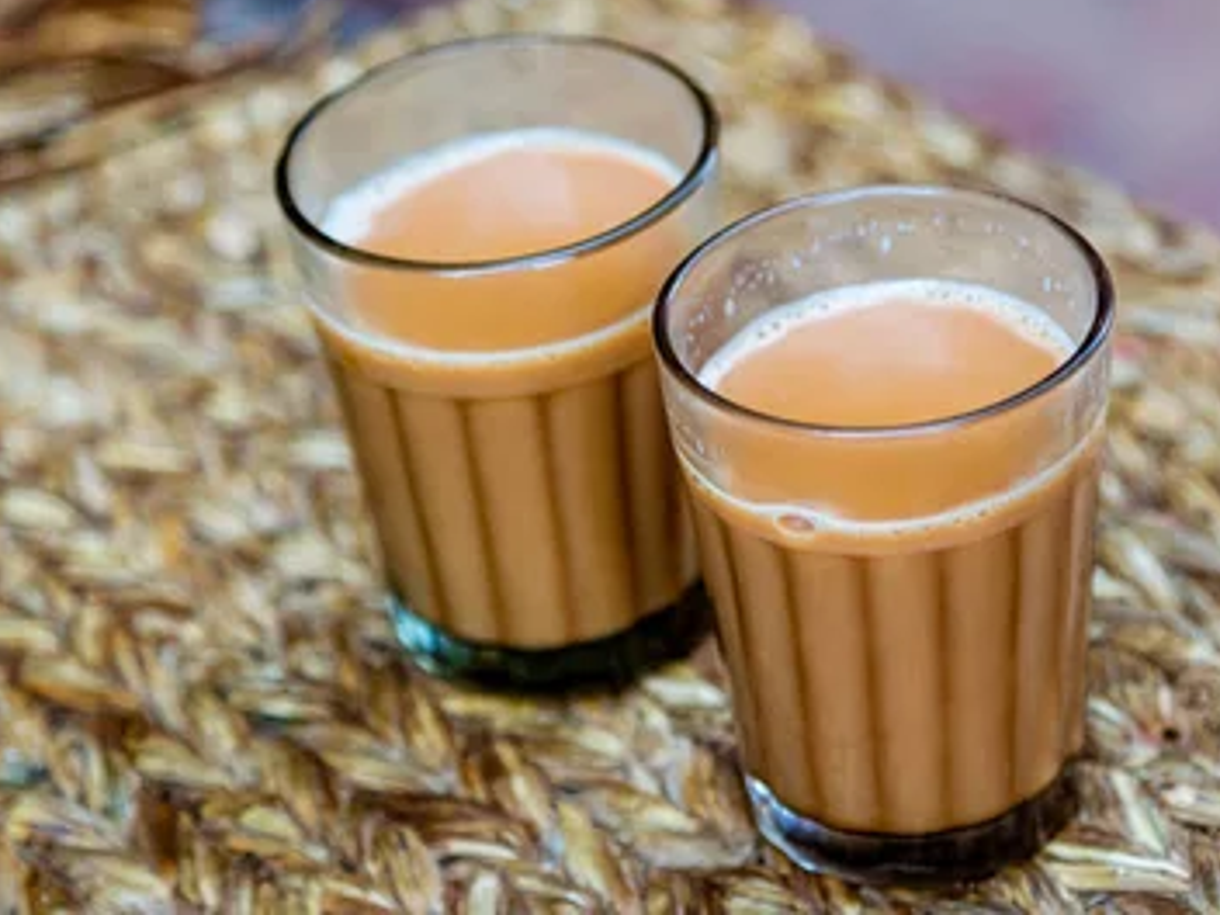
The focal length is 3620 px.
depth at the glass base at (920, 847): 0.516 m.
more distant: pixel (220, 220) or the glass rim at (916, 428): Pixel (220, 220).
measured depth of the tall glass of chai at (899, 514): 0.482 m.
spatial distance the glass rim at (916, 428) to the tall glass of chai at (899, 514): 0.015 m.
pixel (895, 351) z distance from camera: 0.511 m.
